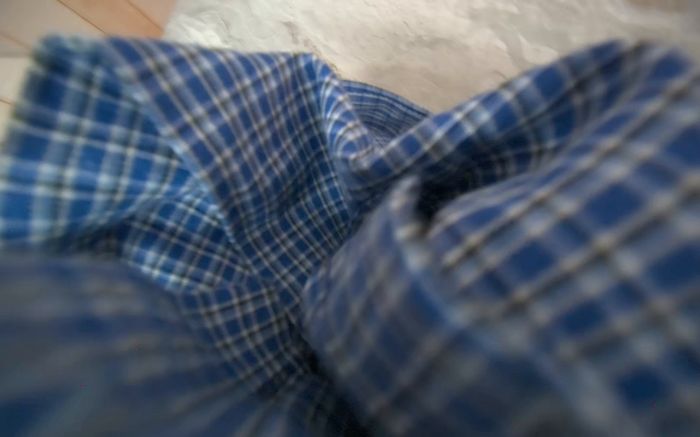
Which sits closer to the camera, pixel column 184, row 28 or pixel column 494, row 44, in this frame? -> pixel column 494, row 44
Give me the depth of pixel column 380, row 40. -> about 197 millimeters
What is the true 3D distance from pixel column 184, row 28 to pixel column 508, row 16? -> about 354 millimeters
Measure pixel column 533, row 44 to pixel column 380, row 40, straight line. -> about 104 millimeters
